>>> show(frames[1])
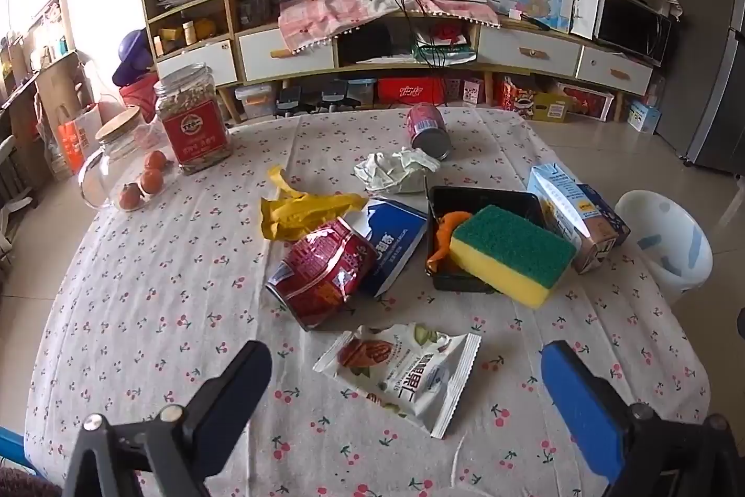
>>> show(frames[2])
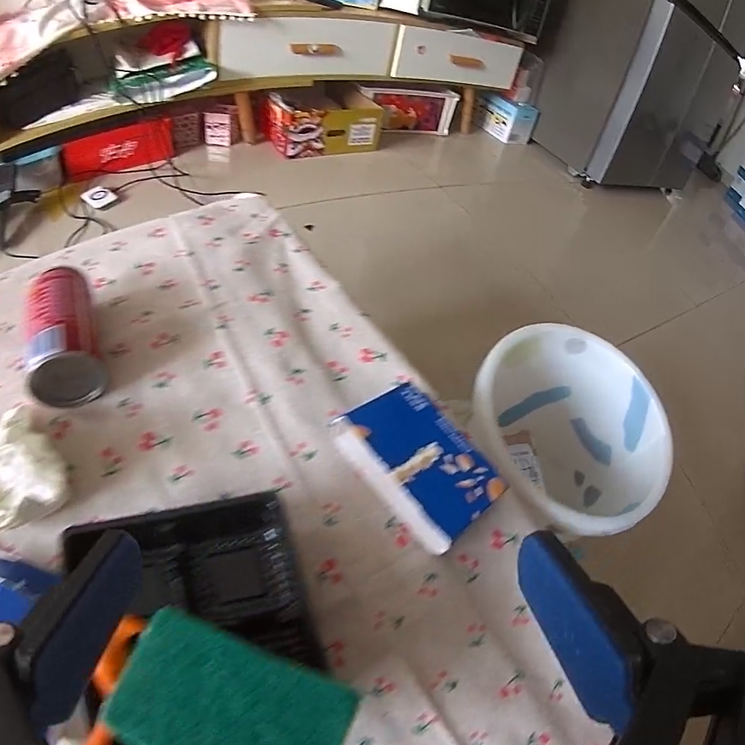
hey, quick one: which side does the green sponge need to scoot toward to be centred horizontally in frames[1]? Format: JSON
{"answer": "left"}
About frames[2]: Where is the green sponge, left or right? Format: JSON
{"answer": "left"}
